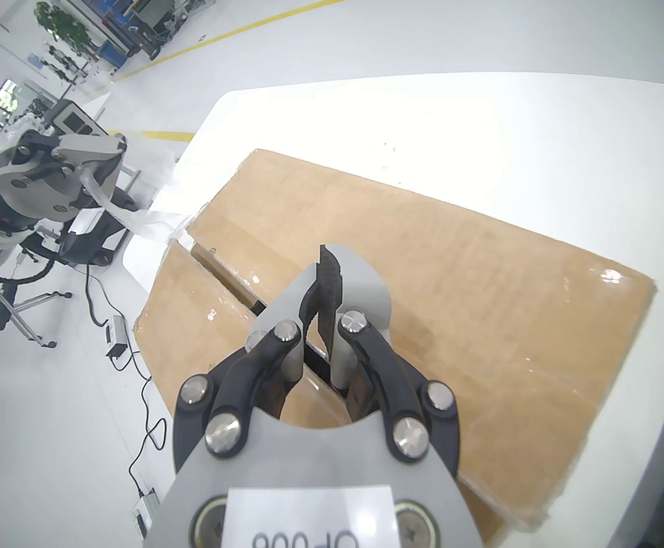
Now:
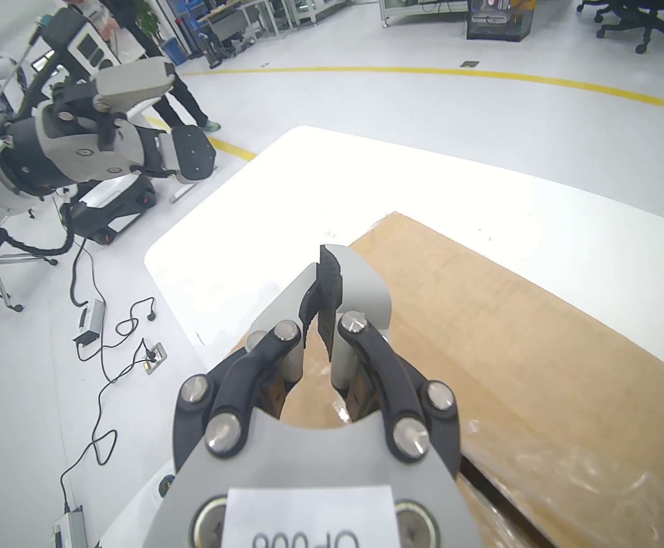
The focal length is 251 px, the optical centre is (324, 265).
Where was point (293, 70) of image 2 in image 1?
[231, 34]
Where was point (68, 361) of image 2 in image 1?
[107, 374]
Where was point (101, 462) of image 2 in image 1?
[159, 447]
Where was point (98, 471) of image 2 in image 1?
[159, 455]
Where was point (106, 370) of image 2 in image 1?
[141, 371]
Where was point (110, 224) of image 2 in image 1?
[103, 245]
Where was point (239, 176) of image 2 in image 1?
[182, 161]
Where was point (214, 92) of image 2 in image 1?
[162, 83]
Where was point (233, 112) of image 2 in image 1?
[184, 99]
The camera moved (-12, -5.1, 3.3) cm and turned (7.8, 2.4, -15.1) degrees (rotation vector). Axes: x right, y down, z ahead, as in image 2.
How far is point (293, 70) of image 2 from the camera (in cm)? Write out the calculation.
Match in image 1: (231, 34)
Lens distortion: too large to triangulate
Depth by eye ≈ 282.1 cm
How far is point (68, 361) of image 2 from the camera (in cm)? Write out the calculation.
Match in image 1: (107, 374)
Lens distortion: too large to triangulate
Depth by eye ≈ 131.6 cm
